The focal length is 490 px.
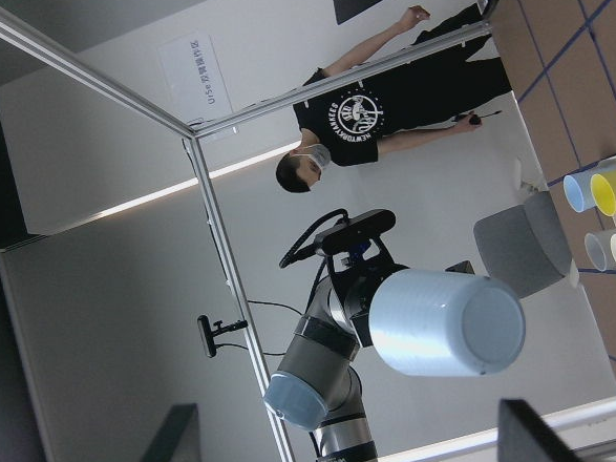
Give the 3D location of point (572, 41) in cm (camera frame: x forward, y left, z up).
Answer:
(93.2, -51.3, 36.7)

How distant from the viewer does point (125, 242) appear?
2740mm

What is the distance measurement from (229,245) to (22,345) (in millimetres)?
2107

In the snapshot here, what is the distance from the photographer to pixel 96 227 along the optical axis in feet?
9.100

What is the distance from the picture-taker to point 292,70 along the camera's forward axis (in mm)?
2667

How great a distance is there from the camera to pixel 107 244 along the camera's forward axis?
2.758 meters

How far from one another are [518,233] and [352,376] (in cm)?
180.0

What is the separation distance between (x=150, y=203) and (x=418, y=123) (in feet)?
4.956

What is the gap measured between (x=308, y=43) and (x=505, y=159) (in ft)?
3.978

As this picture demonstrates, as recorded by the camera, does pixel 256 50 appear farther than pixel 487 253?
Yes

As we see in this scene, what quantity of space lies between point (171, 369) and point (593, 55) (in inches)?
96.25

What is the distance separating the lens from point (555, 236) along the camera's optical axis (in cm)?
204.7

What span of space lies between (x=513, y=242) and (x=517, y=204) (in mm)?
281

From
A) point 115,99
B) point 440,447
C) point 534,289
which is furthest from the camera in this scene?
point 440,447

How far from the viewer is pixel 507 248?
2.215 meters

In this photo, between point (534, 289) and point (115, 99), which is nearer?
point (115, 99)

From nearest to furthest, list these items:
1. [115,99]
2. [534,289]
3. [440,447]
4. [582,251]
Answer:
[115,99], [582,251], [534,289], [440,447]

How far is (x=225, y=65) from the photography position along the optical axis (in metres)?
2.730

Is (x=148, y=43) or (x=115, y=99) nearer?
(x=115, y=99)

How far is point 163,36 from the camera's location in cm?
279.4

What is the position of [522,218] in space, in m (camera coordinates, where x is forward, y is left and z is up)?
(2.217, -0.983, 0.056)

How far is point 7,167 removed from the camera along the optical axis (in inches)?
114.13

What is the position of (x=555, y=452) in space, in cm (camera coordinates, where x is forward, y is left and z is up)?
(11.4, -5.9, -5.2)
